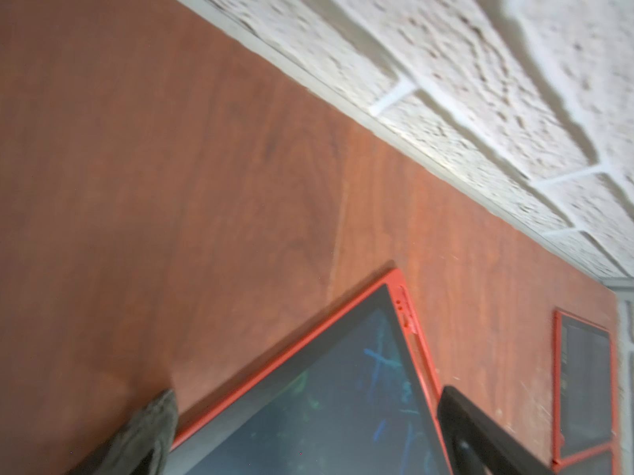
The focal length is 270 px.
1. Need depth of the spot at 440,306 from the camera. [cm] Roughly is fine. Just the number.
19
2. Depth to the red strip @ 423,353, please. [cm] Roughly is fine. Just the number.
17
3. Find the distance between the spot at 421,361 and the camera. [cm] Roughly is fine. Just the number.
17
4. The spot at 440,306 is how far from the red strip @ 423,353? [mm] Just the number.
35
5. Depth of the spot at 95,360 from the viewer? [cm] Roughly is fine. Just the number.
8
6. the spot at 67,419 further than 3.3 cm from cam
yes
